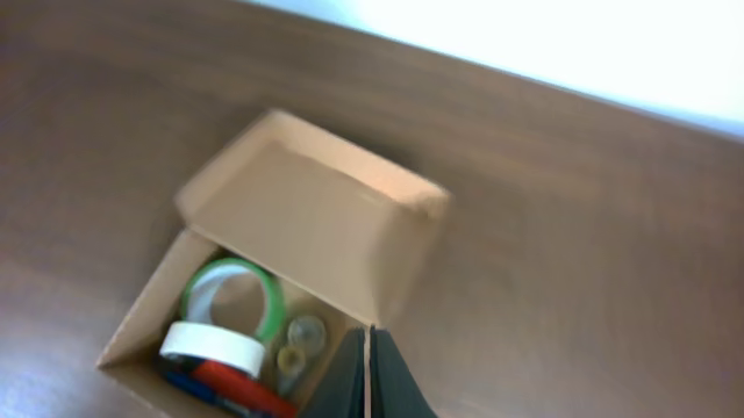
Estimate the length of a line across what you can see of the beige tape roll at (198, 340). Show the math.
True size ≈ 8.5 cm
Edges: (166, 336), (263, 358)
Apparent size = √((263 − 166)² + (358 − 336)²) = 99 px
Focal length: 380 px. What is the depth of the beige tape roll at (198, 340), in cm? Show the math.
Depth = focal length × true size ÷ apparent size = 380 × 8.5 ÷ 99 = 32.6 cm
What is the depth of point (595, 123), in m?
0.463
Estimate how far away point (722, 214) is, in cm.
42.7
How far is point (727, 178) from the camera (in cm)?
43.9
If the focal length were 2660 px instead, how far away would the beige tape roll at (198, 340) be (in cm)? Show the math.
Depth = focal length × true size ÷ apparent size = 2660 × 8.5 ÷ 99 = 228.4 cm
